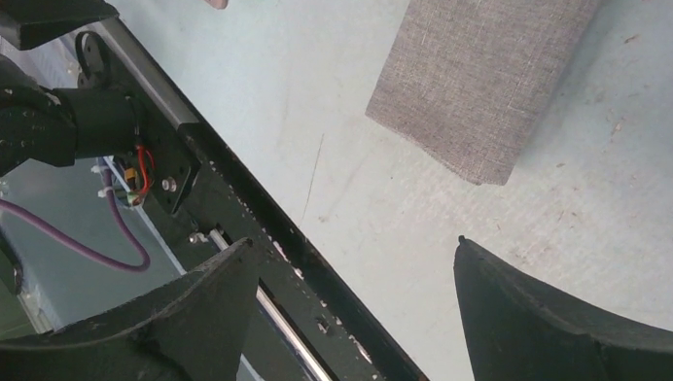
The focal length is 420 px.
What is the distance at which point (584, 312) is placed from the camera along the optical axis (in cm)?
8.1

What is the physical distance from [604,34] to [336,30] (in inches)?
6.01

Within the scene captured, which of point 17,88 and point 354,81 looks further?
point 17,88

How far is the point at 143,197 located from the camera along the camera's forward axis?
1.415 feet

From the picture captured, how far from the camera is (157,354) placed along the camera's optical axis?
75mm

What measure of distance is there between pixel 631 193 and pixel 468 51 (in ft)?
0.34

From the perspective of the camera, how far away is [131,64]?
0.41 metres

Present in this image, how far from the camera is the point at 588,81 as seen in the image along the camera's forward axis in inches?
7.53

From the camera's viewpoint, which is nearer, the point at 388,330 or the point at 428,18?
the point at 428,18

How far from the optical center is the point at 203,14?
34.5 centimetres

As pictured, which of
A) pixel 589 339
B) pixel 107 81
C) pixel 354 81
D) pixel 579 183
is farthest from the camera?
pixel 107 81

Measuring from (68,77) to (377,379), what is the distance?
475 mm

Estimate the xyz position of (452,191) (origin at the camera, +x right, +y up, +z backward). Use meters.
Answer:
(0.068, -0.001, -0.242)

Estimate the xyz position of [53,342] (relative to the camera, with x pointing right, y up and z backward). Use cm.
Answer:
(-4.2, -2.3, -6.4)

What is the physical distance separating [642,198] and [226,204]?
30.0 centimetres

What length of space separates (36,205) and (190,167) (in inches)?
16.05

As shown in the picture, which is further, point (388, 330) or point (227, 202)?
point (227, 202)

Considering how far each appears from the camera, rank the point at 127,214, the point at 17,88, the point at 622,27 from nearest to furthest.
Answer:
the point at 622,27 → the point at 17,88 → the point at 127,214

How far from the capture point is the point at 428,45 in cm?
21.7

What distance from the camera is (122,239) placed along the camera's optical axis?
490mm

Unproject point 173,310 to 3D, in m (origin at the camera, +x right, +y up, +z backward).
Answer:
(-0.033, -0.024, -0.085)

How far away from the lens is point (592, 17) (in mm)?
186

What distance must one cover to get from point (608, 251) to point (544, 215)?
0.03 meters
